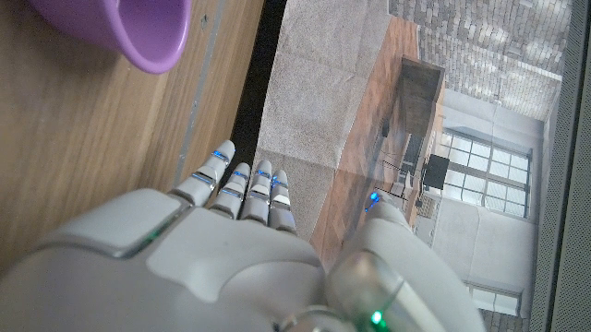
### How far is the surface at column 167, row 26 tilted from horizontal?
86°.

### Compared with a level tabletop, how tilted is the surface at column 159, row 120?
0°.

